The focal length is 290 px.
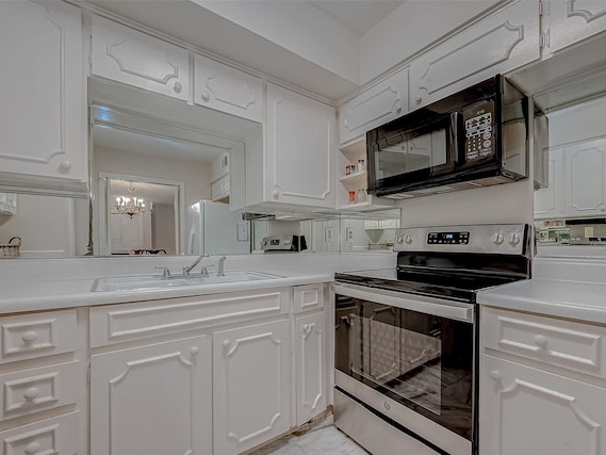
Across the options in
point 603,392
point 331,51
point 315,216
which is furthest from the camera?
point 315,216

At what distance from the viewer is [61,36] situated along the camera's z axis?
49.2 inches

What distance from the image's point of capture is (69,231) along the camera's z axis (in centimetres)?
148

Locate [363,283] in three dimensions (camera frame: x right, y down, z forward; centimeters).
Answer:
(31, 29, 149)

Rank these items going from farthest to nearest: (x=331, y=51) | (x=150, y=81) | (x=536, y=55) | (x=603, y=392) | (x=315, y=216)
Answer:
(x=315, y=216) > (x=331, y=51) > (x=150, y=81) > (x=536, y=55) > (x=603, y=392)

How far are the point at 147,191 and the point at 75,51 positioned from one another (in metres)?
0.72

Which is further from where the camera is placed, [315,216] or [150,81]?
[315,216]

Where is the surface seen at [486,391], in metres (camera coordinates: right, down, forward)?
(0.67, 0.60, 1.04)

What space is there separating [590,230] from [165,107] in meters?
2.17

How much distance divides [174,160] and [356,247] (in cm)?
144

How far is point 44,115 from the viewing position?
48.0 inches

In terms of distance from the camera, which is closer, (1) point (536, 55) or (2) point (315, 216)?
(1) point (536, 55)

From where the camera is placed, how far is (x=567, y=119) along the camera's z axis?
137 centimetres

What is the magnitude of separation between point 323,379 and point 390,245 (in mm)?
979

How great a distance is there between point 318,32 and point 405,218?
127 centimetres

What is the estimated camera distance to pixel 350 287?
5.17ft

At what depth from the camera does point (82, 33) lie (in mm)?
1298

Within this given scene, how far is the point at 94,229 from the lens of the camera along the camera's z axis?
1560 mm

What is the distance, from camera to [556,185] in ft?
4.54

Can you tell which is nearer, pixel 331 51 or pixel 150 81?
pixel 150 81

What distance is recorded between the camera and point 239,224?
202cm

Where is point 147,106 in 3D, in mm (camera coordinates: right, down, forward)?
(-834, -653, 1598)

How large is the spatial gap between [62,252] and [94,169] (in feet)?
1.48
